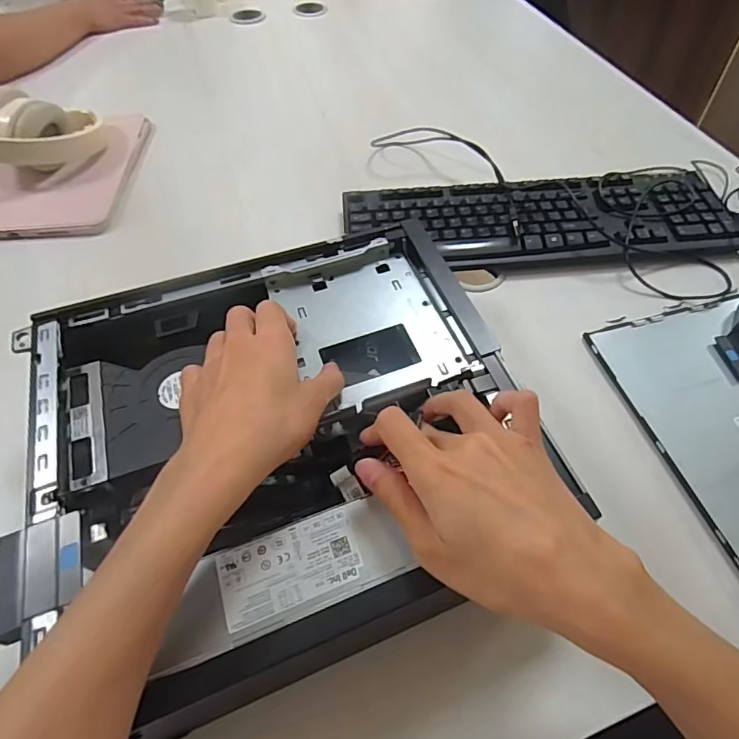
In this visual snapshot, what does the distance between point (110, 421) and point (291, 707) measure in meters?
0.225

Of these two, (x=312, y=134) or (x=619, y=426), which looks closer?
(x=619, y=426)

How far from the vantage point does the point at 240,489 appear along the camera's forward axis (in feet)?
0.833

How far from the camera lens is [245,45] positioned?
91.4 cm

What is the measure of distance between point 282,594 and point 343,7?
1105 millimetres

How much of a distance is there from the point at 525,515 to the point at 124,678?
7.46 inches

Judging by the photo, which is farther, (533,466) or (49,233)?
(49,233)

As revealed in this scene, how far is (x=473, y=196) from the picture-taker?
1.856 feet

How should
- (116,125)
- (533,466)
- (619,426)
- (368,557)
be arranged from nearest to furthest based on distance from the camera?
1. (533,466)
2. (368,557)
3. (619,426)
4. (116,125)

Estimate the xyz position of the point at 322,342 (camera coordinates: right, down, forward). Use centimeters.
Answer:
(-3.3, -2.2, 38.6)

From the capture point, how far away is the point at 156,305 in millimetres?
405

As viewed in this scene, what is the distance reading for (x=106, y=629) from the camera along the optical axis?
0.219 meters

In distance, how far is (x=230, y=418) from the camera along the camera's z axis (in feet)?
0.885

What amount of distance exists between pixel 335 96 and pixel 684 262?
22.54 inches

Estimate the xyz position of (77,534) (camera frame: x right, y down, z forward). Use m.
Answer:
(-0.162, 0.092, 0.298)

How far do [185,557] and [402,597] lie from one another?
11.0cm

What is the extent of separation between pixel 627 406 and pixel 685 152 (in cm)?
43.6

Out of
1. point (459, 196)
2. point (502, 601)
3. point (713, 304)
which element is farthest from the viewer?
point (459, 196)

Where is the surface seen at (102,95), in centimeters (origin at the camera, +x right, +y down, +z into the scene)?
(-40.4, -42.4, 79.3)

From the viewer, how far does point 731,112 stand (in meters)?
1.575

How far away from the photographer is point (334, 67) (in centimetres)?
83.5

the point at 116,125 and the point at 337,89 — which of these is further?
the point at 337,89

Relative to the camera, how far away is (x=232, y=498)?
0.252 m
